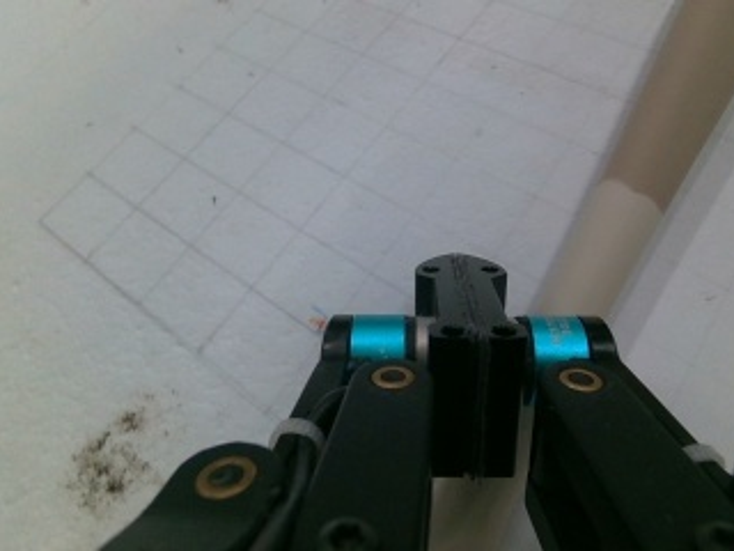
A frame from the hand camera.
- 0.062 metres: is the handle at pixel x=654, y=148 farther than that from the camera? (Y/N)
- Y
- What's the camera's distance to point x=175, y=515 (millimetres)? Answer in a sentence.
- Point x=175, y=515 has a depth from the camera of 49 millimetres.
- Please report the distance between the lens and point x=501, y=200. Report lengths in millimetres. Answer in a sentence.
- Point x=501, y=200 is at a depth of 125 millimetres.
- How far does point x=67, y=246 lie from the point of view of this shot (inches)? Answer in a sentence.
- Along the camera's viewing axis, point x=67, y=246 is 5.8 inches out.
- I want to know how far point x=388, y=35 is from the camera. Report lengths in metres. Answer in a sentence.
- Looking through the camera, point x=388, y=35 is about 0.159 metres away.
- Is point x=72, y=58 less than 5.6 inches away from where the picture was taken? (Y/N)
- N
